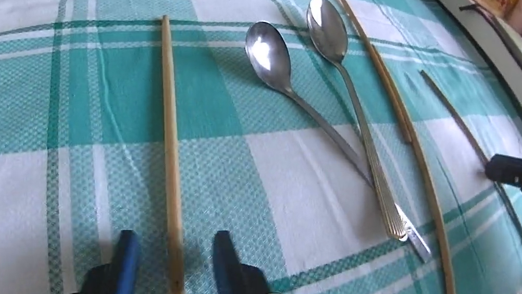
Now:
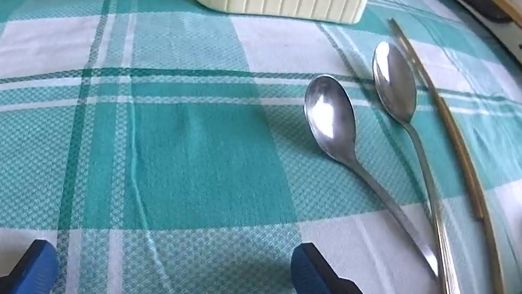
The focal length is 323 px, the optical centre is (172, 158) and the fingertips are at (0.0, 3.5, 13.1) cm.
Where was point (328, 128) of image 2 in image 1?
[266, 62]
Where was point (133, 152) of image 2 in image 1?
[104, 85]
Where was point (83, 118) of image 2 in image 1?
[59, 62]
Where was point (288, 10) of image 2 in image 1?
out of view
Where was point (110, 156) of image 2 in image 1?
[85, 89]
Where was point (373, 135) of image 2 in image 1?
[307, 71]
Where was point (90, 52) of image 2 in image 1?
[58, 8]
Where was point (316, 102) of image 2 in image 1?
[255, 42]
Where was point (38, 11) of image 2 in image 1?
out of view
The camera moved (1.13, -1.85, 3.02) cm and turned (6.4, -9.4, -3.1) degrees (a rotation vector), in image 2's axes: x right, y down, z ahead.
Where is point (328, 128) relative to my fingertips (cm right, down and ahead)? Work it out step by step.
Match in image 1: (266, 62)
Lens distortion: too large to triangulate
Depth: about 14.7 cm
Right of the camera: about 7.8 cm
Down from the camera: about -1.5 cm
From the fingertips = (right, down, depth) - fingertips = (7.8, -1.5, 14.7) - (0.0, 3.5, 13.1) = (7.8, -5.0, 1.6) cm
Between the fingers? no
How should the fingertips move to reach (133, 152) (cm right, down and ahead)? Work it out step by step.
Match in image 1: (104, 85)
Lens distortion: small
With the camera's turn undone = (104, 85) rotated by (-6.4, 9.4, 3.1) degrees = (162, 121)
Disparity in y = 121 - 152 = -31 px
Pixels from centre = 121 - 158 = -37 px
Depth = (focal length * move down - pixels from centre * move ahead) / disparity = (323 * (-1.85) - (-37) * 3.02) / (-31) = (-597.55 - (-111.74)) / (-31) = -485.81 / (-31) = 15.7 cm
Right of the camera = (x - centre x) * depth / focal length = (133 - 172) * 15.7 / 323 = -1.9 cm
Down from the camera = (y - centre y) * depth / focal length = (152 - 158) * 15.7 / 323 = -0.3 cm
From the fingertips = (right, down, depth) - fingertips = (-1.9, -0.3, 15.7) - (0.0, 3.5, 13.1) = (-1.9, -3.8, 2.6) cm
Between the fingers? no
